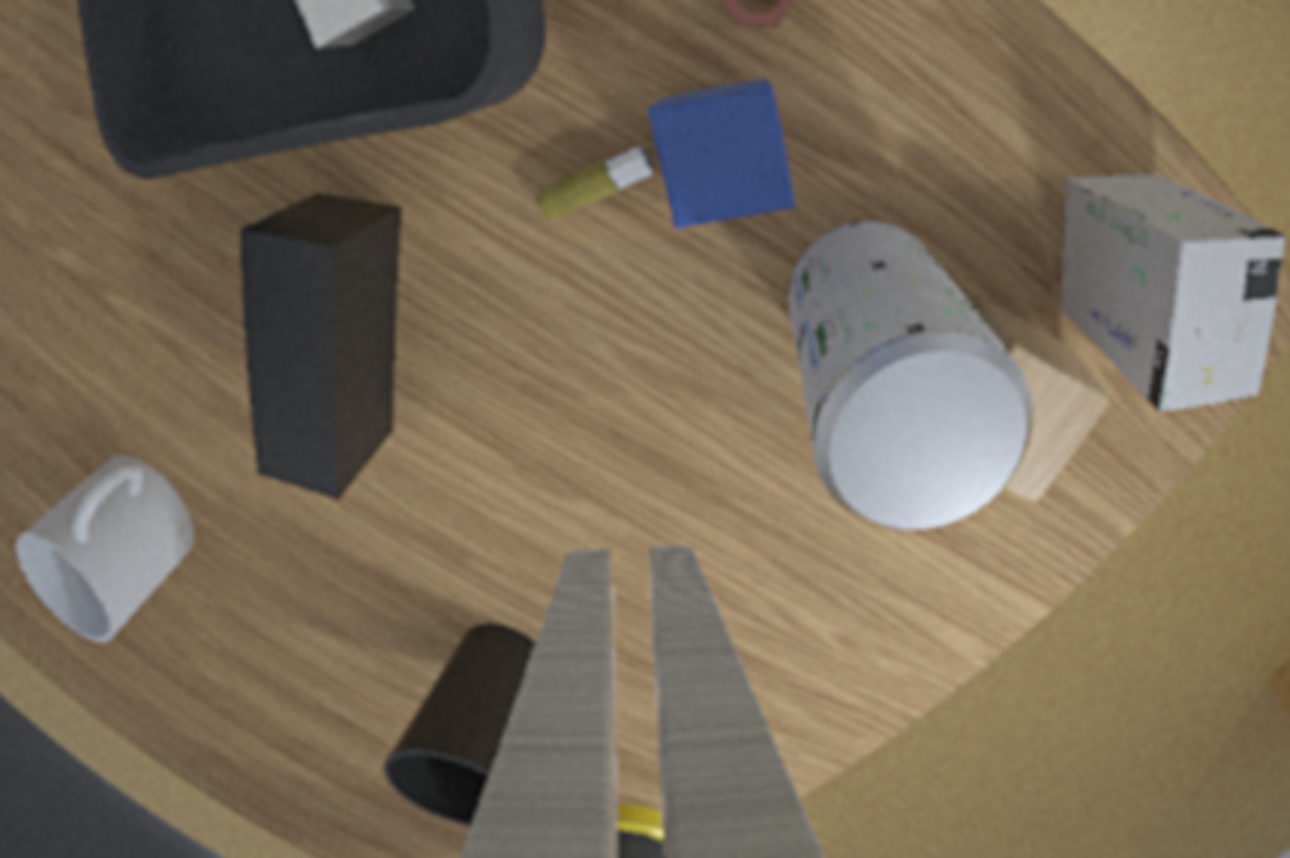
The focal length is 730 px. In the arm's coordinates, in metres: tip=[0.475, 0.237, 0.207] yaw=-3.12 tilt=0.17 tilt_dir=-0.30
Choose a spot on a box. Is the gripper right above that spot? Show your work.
Box: at (1171, 286)
Where the gripper would land: (699, 209)
Gap right in the picture ≈ 0.161 m
Gap up in the picture ≈ 0.003 m
Picture right, in the arm's axes = (cos(yaw), sin(yaw)) = (cos(-3.12), sin(-3.12)) = (-1.000, -0.022)
Picture up, in the arm's axes = (-sin(yaw), cos(yaw)) = (0.022, -1.000)
Move = gap right * picture right + gap up * picture up = 0.161 * (-1.000, -0.022) + 0.003 * (0.022, -1.000) = (-0.161, -0.007) m
Target = tip + move = (0.475, 0.237) + (-0.161, -0.007) = (0.314, 0.230) m
Length of the move = sqrt((-0.161)^2 + (-0.007)^2) = 0.161 m
Lined up (within 0.02 m)? 0.161 >= 0.02, so no
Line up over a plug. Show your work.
Plug: at (592, 184)
Where the gripper would land: (699, 209)
Gap right in the picture ≈ -0.041 m
Gap up in the picture ≈ 0.013 m
Picture right, in the arm's axes = (cos(yaw), sin(yaw)) = (cos(-3.12), sin(-3.12)) = (-1.000, -0.022)
Picture up, in the arm's axes = (-sin(yaw), cos(yaw)) = (0.022, -1.000)
Move = gap right * picture right + gap up * picture up = -0.041 * (-1.000, -0.022) + 0.013 * (0.022, -1.000) = (0.041, -0.012) m
Target = tip + move = (0.475, 0.237) + (0.041, -0.012) = (0.516, 0.225) m
Length of the move = sqrt(0.041^2 + (-0.012)^2) = 0.043 m
Lined up before moving (within 0.02 m)? 0.043 >= 0.02, so no
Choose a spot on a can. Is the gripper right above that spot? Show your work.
Can: at (901, 382)
Where the gripper would land: (699, 209)
Gap right in the picture ≈ 0.060 m
Gap up in the picture ≈ -0.016 m
Picture right, in the arm's axes = (cos(yaw), sin(yaw)) = (cos(-3.12), sin(-3.12)) = (-1.000, -0.022)
Picture up, in the arm's axes = (-sin(yaw), cos(yaw)) = (0.022, -1.000)
Move = gap right * picture right + gap up * picture up = 0.060 * (-1.000, -0.022) + (-0.016) * (0.022, -1.000) = (-0.060, 0.015) m
Target = tip + move = (0.475, 0.237) + (-0.060, 0.015) = (0.415, 0.252) m
Length of the move = sqrt((-0.060)^2 + 0.015^2) = 0.062 m
Lined up (within 0.02 m)? 0.062 >= 0.02, so no
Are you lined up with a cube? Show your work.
Cube: at (721, 154)
Where the gripper would land: (699, 209)
Gap right in the picture ≈ 0.011 m
Gap up in the picture ≈ 0.030 m
Picture right, in the arm's axes = (cos(yaw), sin(yaw)) = (cos(-3.12), sin(-3.12)) = (-1.000, -0.022)
Picture up, in the arm's axes = (-sin(yaw), cos(yaw)) = (0.022, -1.000)
Move = gap right * picture right + gap up * picture up = 0.011 * (-1.000, -0.022) + 0.030 * (0.022, -1.000) = (-0.010, -0.030) m
Target = tip + move = (0.475, 0.237) + (-0.010, -0.030) = (0.465, 0.207) m
Length of the move = sqrt((-0.010)^2 + (-0.030)^2) = 0.032 m
Lined up (within 0.02 m)? 0.032 >= 0.02, so no
